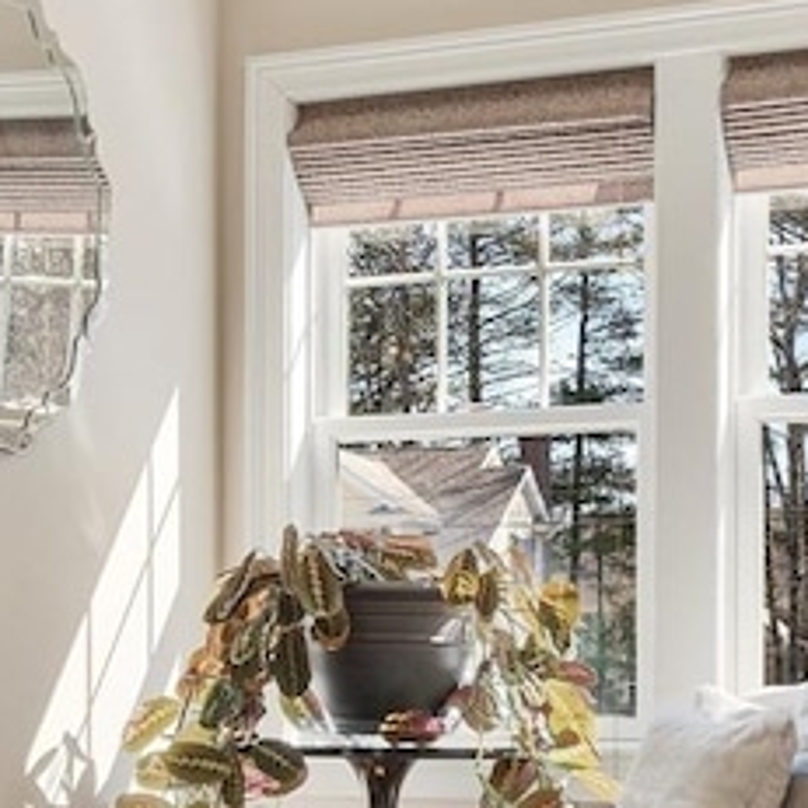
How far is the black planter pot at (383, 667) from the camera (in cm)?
358.6
